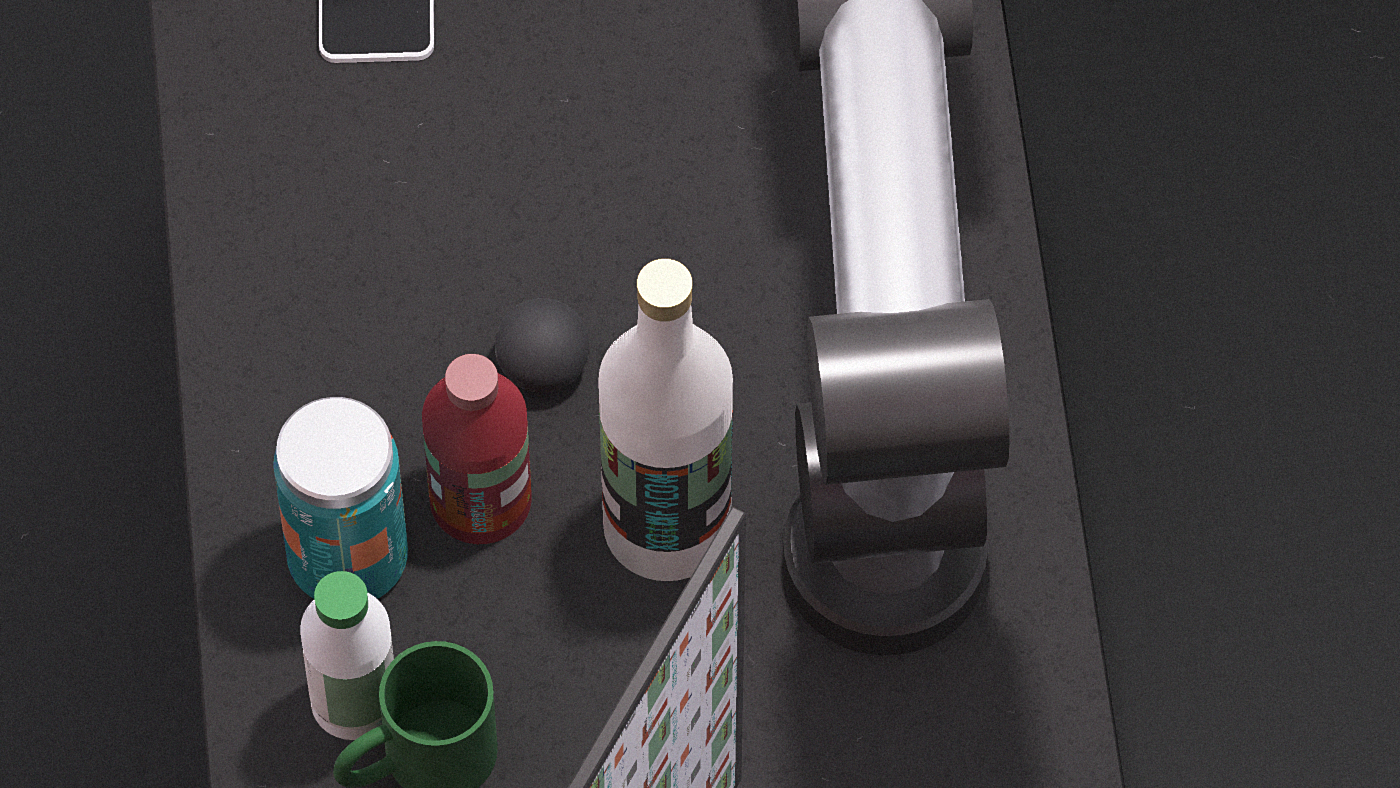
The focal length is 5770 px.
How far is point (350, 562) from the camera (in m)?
3.346
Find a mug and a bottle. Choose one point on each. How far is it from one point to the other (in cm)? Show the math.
Mug: at (429, 722), depth ~ 336.7 cm
Bottle: at (665, 432), depth ~ 324.5 cm
Difference in the image plane ~ 21.9 cm
Depth difference = 336.7 - 324.5 = 12.2 cm
Distance = sqrt(difference in the image plane**2 + depth difference**2) = sqrt(21.9**2 + 12.2**2) = 25.1 cm
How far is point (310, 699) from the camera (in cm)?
335.8
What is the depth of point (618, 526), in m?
3.376
